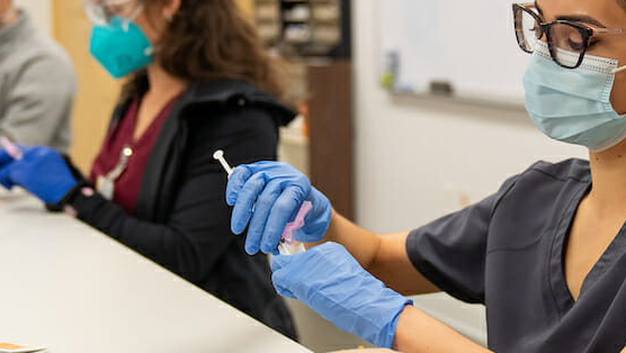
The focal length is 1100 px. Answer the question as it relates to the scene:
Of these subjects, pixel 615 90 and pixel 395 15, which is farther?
pixel 395 15

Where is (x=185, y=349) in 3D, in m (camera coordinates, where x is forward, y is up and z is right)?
(1.49, -0.23, -0.17)

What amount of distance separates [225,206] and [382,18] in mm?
2564

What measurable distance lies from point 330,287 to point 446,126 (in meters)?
3.04

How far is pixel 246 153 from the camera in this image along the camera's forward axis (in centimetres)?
227

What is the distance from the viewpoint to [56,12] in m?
6.88

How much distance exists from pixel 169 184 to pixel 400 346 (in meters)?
1.13

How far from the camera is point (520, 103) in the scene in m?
3.74

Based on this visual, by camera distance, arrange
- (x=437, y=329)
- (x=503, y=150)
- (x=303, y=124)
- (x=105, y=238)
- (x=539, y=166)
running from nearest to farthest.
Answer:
(x=437, y=329) → (x=539, y=166) → (x=105, y=238) → (x=503, y=150) → (x=303, y=124)

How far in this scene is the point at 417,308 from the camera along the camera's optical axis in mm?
1320

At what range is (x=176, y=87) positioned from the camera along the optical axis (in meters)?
2.47

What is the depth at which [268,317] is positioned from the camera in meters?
2.29

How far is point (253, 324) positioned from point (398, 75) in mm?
3134

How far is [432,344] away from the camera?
125cm

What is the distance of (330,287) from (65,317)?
1.66ft

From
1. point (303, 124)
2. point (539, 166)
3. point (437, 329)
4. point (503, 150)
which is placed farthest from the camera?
point (303, 124)

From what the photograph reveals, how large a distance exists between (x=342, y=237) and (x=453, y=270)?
18 centimetres

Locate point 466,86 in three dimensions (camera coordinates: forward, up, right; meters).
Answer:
(4.12, 0.34, 0.58)

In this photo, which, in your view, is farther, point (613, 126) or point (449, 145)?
point (449, 145)

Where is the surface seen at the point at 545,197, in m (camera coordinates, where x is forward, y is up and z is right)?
(1.52, -0.03, 0.32)

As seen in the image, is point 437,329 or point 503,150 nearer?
point 437,329

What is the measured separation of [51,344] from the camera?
60.1 inches

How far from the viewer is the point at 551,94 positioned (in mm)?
1442
